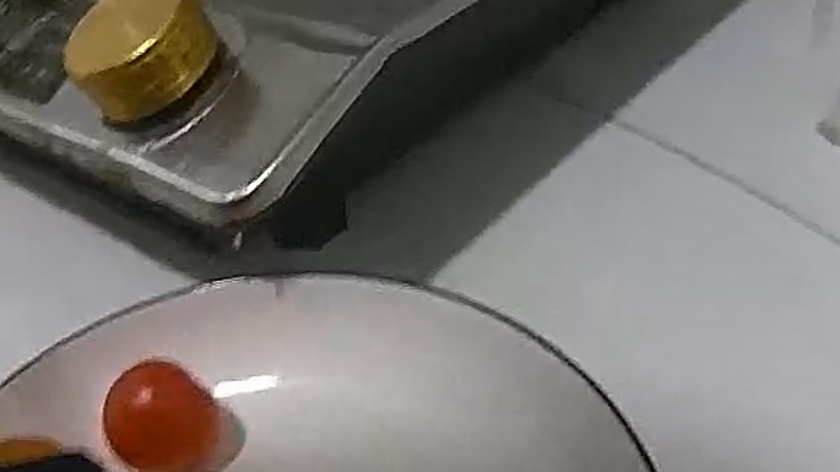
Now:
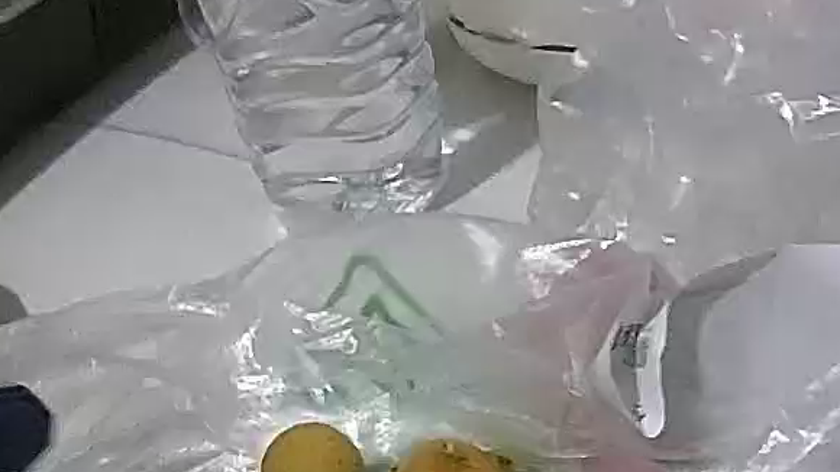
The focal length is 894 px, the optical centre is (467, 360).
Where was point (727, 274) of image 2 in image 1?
out of view
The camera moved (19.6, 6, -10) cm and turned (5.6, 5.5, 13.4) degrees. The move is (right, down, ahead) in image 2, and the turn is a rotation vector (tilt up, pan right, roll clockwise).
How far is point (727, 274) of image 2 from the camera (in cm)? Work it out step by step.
In image 1: out of view, so can't triangulate
Depth: about 15.6 cm
